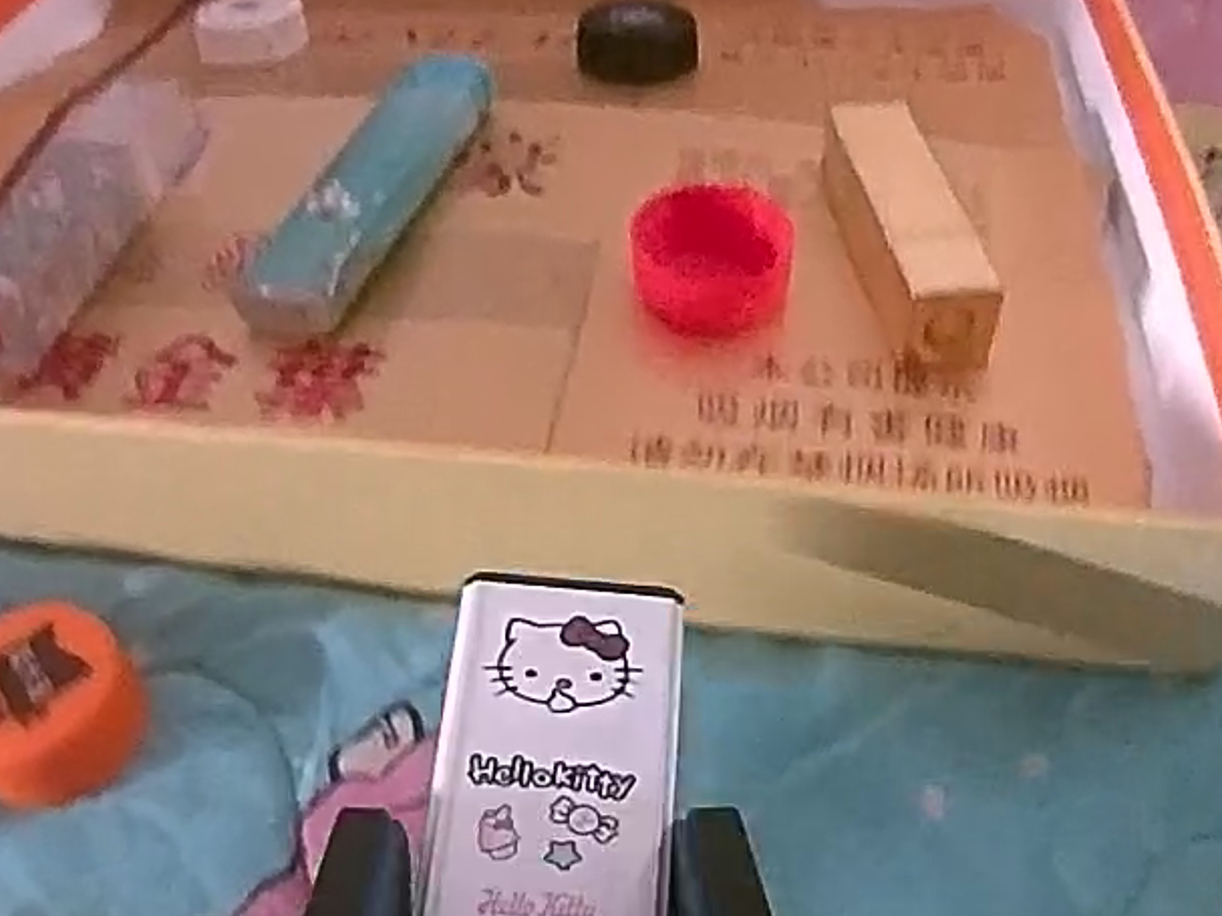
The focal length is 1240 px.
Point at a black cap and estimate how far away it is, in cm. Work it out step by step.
Location: (639, 35)
Edges: (574, 44), (699, 44)
Size in the image = 699 − 574 = 125 px
Physical size ≈ 3.0 cm
Distance from the camera = focal length × physical size ÷ size in the image = 1240 × 3.0 ÷ 125 = 29.8 cm
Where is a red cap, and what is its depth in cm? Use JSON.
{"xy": [713, 254], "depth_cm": 23.2}
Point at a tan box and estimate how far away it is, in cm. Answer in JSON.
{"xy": [906, 220], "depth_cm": 21.4}
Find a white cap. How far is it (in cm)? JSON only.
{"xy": [246, 27], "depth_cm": 30.0}
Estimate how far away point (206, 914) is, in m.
0.156
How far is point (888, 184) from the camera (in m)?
0.221
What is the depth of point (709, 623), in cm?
17.9
